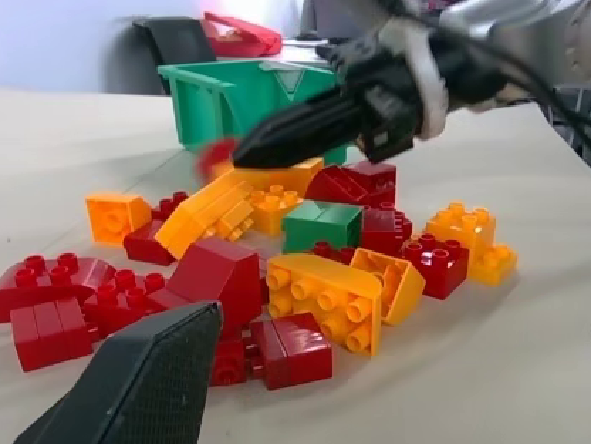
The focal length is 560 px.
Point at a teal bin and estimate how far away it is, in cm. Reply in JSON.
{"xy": [220, 98], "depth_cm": 45.1}
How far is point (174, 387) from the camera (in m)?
0.079
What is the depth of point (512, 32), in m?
0.288
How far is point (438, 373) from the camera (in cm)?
25.2
